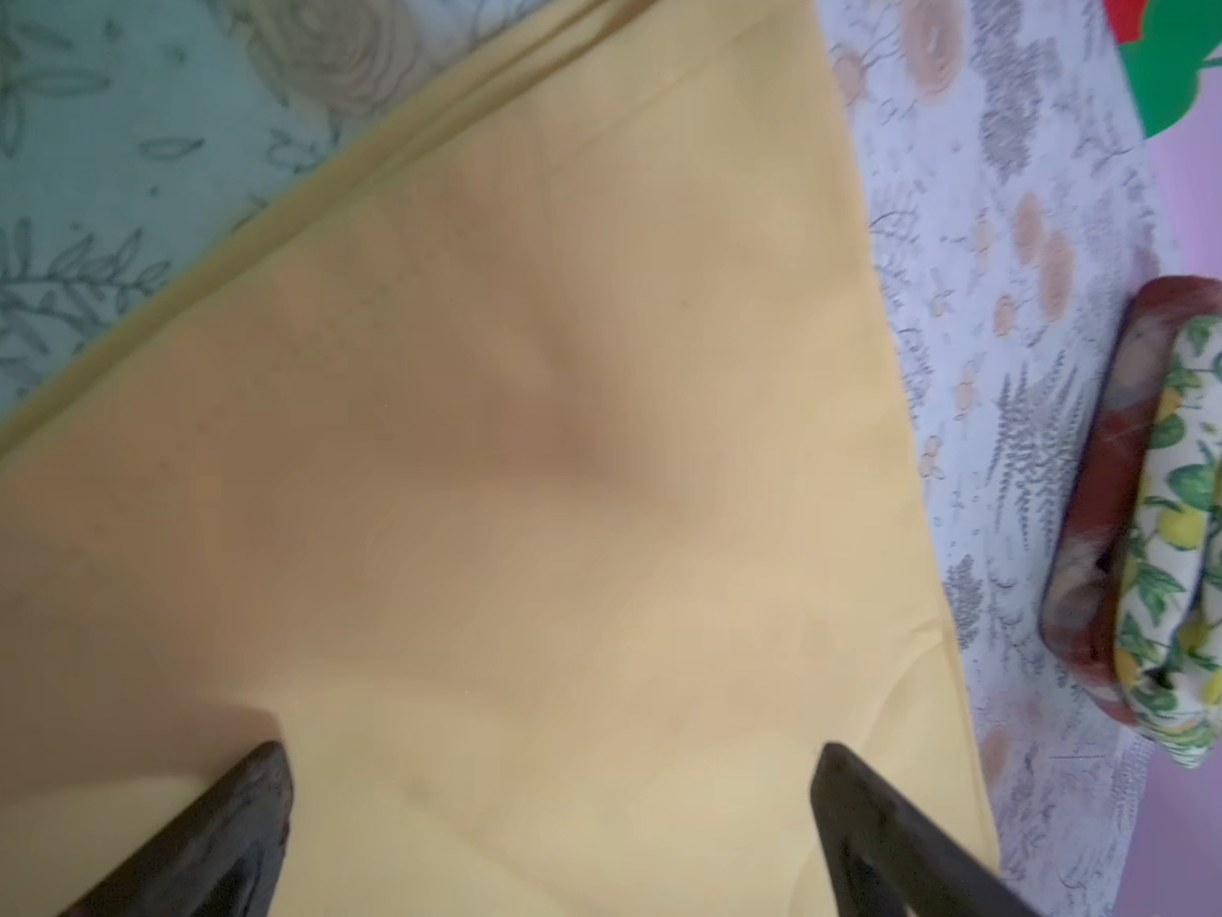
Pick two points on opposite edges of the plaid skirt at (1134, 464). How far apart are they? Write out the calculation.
Real size ≈ 21.6 cm
Edge pixels: (1082, 683), (1179, 276)
Size in the image = √((1179 - 1082)² + (683 - 276)²) = 418 px
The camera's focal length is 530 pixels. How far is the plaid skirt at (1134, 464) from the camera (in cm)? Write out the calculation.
Depth = focal length × real size / size in the image = 530 × 21.6 / 418 = 27.4 cm
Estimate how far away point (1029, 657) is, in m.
0.301
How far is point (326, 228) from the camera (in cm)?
9.8
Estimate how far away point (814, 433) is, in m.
0.173
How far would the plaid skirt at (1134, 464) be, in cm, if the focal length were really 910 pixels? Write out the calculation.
Depth = focal length × real size / size in the image = 910 × 21.6 / 418 = 47.0 cm
